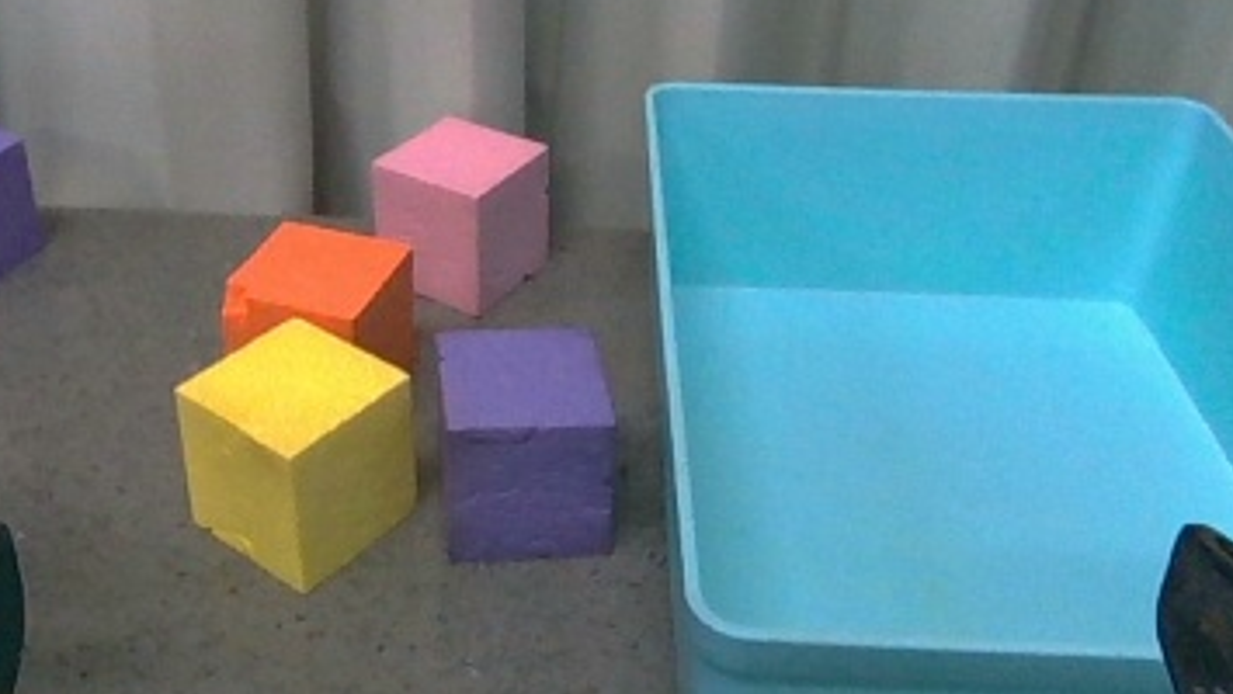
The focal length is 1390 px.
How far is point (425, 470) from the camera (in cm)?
53.4
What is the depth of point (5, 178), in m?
0.657
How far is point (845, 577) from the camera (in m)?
0.483
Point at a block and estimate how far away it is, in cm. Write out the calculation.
Position in the image: (296, 428)
Edge pixels: (232, 352), (370, 544)
Size in pixels = sqrt((370 - 232)^2 + (544 - 352)^2) = 236 px
Real size: about 8.4 cm
Depth = focal length * real size / size in pixels = 1390 * 8.4 / 236 = 49.5 cm
